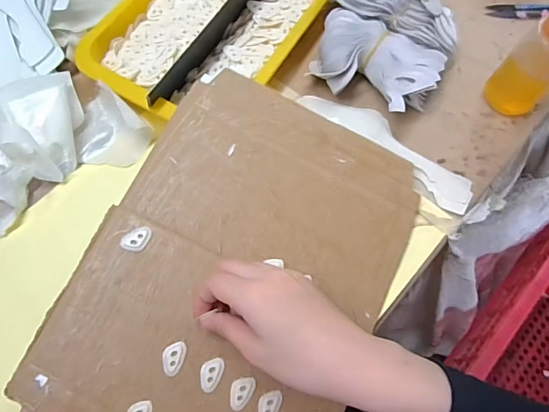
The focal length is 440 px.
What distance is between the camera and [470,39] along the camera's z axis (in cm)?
50.4

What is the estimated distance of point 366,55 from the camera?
0.451 meters

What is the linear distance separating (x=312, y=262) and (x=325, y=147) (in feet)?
0.351

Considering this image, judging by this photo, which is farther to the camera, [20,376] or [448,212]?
[448,212]

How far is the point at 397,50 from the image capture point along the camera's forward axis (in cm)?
43.9

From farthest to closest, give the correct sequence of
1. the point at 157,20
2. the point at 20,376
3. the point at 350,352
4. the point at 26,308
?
the point at 157,20 → the point at 26,308 → the point at 20,376 → the point at 350,352

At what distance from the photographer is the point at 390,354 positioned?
0.294m

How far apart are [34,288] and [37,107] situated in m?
0.182

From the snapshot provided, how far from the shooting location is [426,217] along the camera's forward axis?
423 mm

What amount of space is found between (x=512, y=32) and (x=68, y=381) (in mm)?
563

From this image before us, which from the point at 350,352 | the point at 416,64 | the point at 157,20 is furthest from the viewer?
the point at 157,20

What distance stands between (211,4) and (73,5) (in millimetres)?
158

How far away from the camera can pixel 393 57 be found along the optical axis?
0.436 meters

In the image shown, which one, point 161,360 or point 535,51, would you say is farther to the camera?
point 535,51

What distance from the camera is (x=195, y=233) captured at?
0.372 meters

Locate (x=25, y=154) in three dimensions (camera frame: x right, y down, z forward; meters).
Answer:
(-0.236, -0.049, 0.399)

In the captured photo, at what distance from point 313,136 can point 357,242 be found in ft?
0.342

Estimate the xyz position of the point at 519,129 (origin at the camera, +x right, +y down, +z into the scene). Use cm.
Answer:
(25.0, -7.9, 46.3)

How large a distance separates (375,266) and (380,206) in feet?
0.178

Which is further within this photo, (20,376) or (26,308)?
(26,308)

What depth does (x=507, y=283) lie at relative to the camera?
0.786 m

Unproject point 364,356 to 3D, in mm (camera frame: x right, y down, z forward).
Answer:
(56, 94, 285)

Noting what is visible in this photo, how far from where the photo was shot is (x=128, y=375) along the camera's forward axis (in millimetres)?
335
